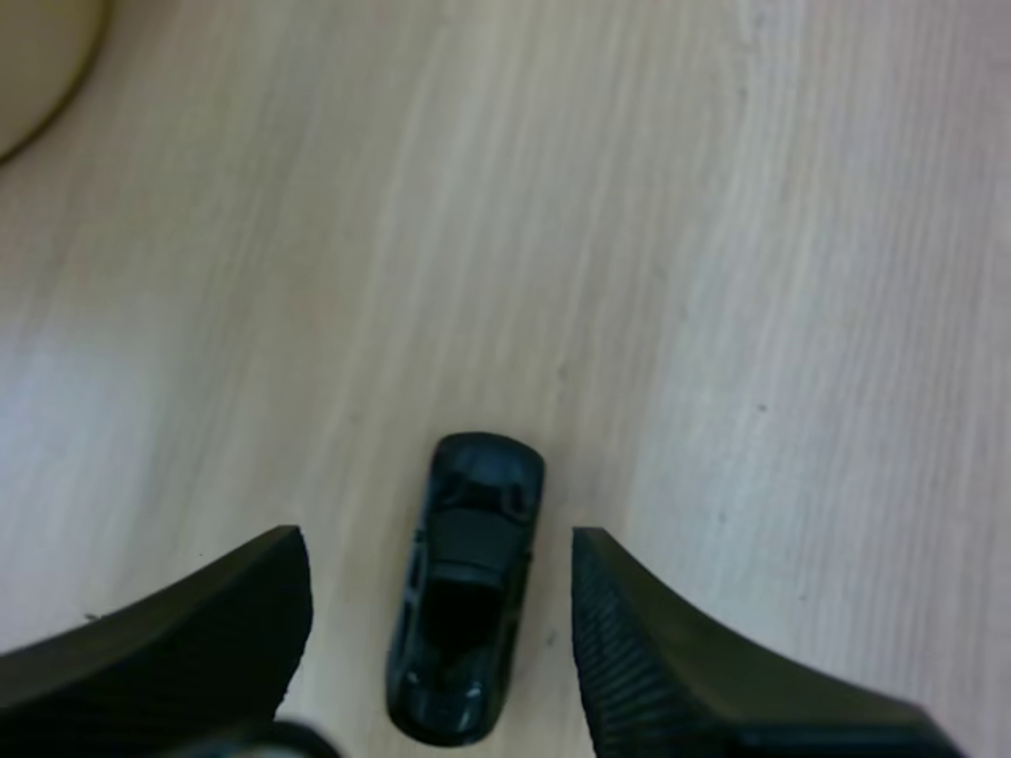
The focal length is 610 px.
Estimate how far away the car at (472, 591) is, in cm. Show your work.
True size ≈ 2.6 cm
Endpoints: (406, 578), (523, 602)
Size in the image = √((523 - 406)² + (602 - 578)²) = 119 px
Distance from the camera = focal length · true size / size in the image = 610 · 2.6 / 119 = 13.3 cm
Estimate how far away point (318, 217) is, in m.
0.162
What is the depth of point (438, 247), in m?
0.162
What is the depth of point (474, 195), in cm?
16.3
